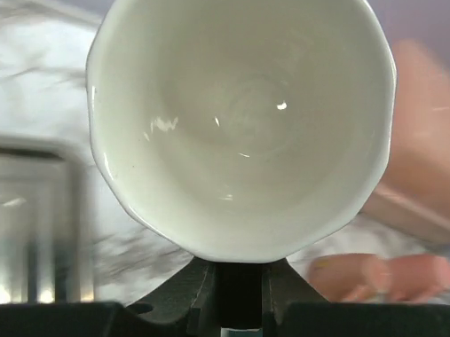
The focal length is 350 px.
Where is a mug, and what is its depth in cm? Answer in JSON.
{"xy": [240, 97], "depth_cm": 12.0}
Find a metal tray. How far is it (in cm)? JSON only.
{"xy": [31, 234], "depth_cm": 33.7}
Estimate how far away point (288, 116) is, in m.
0.120
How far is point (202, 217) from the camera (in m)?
0.109
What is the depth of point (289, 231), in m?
0.102
